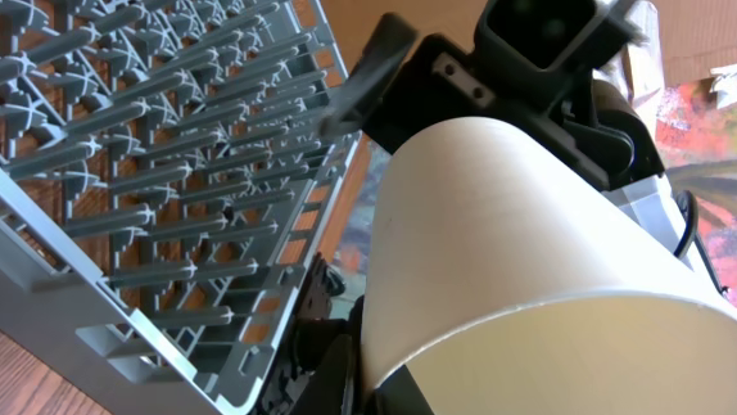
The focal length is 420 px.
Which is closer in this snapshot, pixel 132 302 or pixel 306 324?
pixel 132 302

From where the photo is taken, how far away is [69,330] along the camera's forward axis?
0.827 ft

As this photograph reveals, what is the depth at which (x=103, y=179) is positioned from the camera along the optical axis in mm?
340

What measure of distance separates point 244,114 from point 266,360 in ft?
1.01

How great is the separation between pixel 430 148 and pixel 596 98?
20.0 cm

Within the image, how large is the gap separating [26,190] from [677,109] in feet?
3.44

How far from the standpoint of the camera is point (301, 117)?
0.53m

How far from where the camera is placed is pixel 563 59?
19.3cm

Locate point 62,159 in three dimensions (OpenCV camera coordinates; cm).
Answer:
(-18.6, -2.9, 24.9)

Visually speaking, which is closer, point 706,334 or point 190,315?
point 706,334

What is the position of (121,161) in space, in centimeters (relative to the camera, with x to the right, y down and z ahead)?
(-21.6, -4.1, 36.0)

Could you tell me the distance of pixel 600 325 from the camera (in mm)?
115

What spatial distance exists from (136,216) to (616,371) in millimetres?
273

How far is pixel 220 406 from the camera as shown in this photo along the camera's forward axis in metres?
0.29

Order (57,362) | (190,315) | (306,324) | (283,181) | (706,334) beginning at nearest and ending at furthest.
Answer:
(706,334)
(57,362)
(190,315)
(306,324)
(283,181)

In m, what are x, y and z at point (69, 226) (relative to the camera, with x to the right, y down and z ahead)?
(-0.212, 0.014, 0.291)

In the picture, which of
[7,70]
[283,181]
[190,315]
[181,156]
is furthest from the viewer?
[283,181]

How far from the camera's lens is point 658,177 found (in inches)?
11.51

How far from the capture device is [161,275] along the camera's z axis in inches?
12.10

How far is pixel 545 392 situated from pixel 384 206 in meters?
0.07

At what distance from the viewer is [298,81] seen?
537mm

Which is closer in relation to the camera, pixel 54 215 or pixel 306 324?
pixel 54 215

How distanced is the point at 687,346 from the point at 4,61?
1.181 feet
